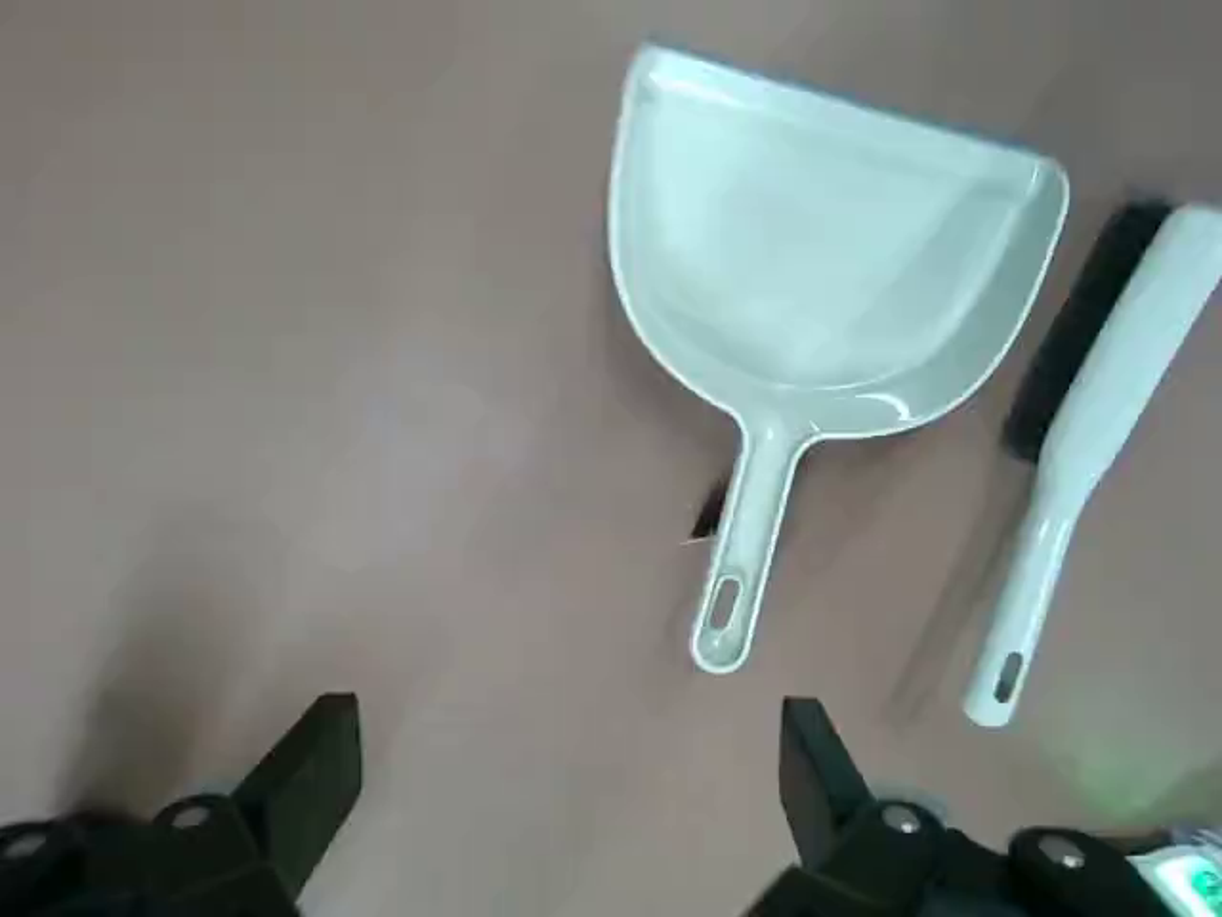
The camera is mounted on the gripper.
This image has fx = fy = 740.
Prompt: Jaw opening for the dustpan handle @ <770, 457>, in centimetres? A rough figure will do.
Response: 3

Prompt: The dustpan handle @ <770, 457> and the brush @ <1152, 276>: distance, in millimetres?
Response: 202

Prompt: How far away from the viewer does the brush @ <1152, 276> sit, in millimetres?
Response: 355

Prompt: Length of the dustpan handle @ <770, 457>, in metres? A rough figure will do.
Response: 0.13

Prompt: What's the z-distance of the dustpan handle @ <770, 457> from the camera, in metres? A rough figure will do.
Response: 0.38

